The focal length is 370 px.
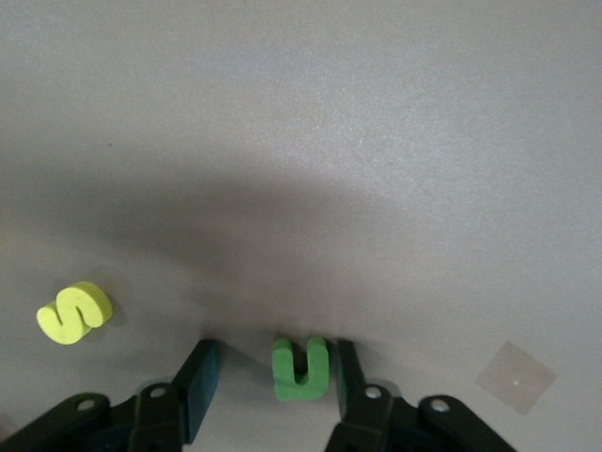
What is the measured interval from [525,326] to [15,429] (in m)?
0.228

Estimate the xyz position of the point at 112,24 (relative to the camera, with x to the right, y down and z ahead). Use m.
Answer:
(-0.072, -0.077, 0.136)

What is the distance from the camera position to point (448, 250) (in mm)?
151

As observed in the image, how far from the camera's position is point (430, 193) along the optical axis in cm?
14.8

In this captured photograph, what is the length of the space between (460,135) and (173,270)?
0.129m

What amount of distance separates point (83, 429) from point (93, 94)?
11.6 cm

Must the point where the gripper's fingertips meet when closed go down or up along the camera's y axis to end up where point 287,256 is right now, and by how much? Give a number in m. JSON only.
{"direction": "up", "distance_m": 0.048}

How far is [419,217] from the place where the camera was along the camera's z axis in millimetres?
149

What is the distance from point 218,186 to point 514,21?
132mm

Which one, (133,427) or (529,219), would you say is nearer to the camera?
(133,427)

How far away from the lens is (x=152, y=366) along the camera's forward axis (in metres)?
0.156

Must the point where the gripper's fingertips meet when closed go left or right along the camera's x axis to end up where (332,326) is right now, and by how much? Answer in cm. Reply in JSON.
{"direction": "right", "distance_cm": 2.3}

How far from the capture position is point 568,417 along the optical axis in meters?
0.163

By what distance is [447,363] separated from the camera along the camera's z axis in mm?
158

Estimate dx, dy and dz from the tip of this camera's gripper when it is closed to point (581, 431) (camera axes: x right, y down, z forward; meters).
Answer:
(0.137, 0.033, 0.001)

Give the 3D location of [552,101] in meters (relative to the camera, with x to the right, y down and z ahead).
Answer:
(0.100, -0.050, 0.144)

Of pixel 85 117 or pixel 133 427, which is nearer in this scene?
pixel 133 427

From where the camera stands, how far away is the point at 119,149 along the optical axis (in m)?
0.143

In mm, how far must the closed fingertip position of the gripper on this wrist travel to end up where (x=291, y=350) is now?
20

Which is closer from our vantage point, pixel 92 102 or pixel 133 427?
pixel 133 427

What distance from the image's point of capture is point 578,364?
160 millimetres

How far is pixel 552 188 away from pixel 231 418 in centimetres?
16.8

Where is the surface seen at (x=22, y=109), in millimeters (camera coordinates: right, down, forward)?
(-109, -46, 140)

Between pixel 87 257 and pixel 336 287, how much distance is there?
10.3 centimetres

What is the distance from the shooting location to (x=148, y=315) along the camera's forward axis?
6.00 inches
